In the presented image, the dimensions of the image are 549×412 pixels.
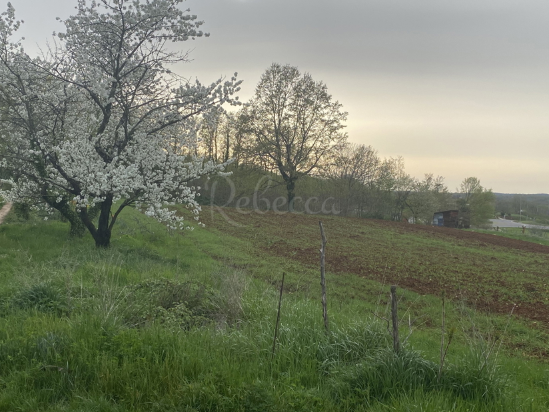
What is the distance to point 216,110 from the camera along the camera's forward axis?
13.3 m

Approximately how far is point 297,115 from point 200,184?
439 inches

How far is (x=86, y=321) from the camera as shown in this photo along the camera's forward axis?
587 centimetres

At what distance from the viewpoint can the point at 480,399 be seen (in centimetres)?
434

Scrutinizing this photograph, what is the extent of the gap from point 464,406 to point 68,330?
15.0ft

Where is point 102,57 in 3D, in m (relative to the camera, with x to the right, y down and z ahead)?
(-4.93, -4.29, 13.03)

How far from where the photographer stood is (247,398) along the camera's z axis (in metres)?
4.39

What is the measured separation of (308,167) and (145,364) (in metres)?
37.8

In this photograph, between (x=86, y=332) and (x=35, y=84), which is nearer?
(x=86, y=332)

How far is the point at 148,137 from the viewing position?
536 inches

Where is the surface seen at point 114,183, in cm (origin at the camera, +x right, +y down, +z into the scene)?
(-411, -60, 1171)

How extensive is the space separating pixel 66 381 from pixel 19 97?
1072 centimetres

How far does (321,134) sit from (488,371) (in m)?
38.3

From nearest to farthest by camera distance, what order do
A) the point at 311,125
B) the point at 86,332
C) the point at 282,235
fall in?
the point at 86,332 < the point at 282,235 < the point at 311,125

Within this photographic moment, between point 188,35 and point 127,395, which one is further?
point 188,35

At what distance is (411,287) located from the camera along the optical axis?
12.7 m

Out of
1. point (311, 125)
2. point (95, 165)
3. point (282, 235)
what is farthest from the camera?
point (311, 125)

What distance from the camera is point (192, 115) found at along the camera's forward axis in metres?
13.4

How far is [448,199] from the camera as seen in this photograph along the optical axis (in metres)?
54.9

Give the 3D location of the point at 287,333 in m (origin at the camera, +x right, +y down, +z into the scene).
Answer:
(0.17, 1.64, 5.87)

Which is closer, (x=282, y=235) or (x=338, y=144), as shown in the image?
(x=282, y=235)

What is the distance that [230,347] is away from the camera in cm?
557

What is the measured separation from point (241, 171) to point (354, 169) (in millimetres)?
12144
